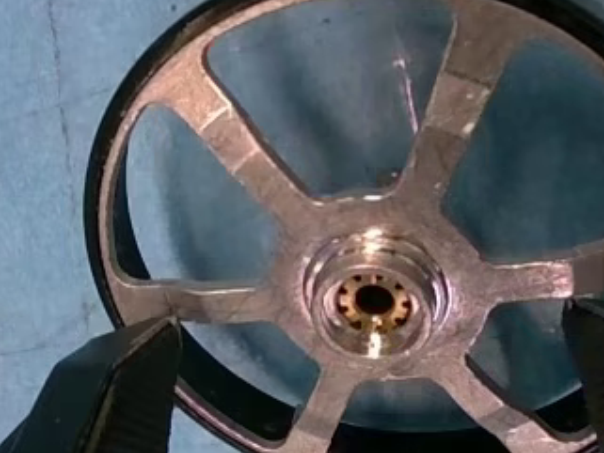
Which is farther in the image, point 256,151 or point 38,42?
point 38,42

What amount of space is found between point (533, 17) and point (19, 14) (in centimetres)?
9.2

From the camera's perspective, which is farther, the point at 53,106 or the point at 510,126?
the point at 53,106

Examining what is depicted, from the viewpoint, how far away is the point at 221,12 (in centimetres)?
9.3

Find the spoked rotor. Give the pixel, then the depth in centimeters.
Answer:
(394, 228), 10.1 centimeters

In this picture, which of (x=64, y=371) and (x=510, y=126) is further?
(x=510, y=126)

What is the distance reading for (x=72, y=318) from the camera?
14.6cm

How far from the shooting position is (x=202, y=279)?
0.436 feet

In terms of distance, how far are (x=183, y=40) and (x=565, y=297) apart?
0.207 ft

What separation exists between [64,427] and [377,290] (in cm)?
4.8

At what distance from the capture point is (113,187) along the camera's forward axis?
0.109 metres

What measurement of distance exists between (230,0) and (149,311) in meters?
0.050

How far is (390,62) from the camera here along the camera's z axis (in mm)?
112

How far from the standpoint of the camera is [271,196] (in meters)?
0.102

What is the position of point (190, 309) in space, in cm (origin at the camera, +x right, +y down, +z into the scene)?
(-1.7, 1.3, 11.3)

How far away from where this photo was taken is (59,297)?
146mm

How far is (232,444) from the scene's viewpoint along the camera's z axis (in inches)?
5.03

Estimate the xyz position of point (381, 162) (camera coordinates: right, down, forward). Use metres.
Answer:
(0.012, -0.010, 0.116)
